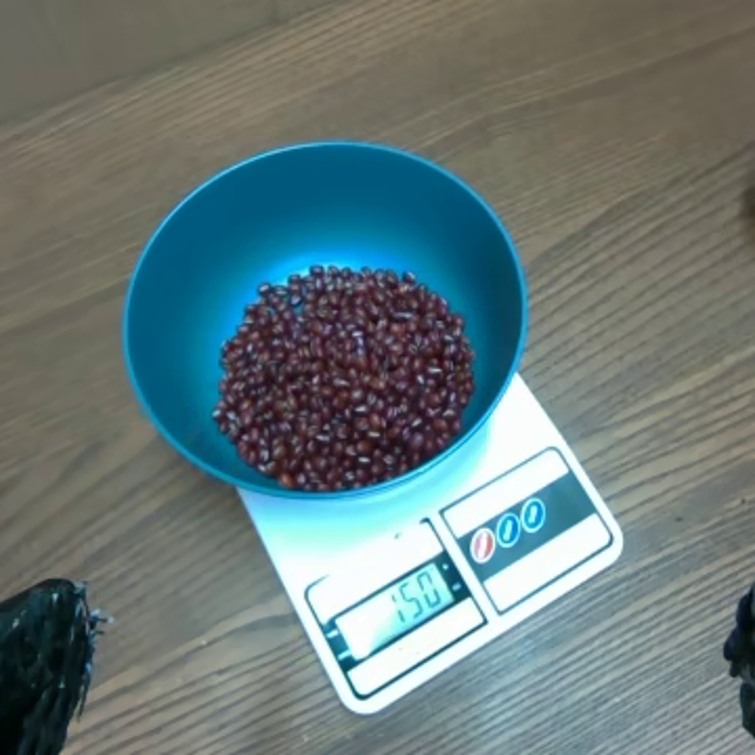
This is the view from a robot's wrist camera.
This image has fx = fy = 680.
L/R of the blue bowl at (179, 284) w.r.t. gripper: Left
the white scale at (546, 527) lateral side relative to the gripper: Right
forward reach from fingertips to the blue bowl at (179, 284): 0.226m
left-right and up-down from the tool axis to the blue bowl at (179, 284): Left 0.110m, down 0.025m
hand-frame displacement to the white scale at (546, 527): Right 0.060m, down 0.136m, forward 0.193m
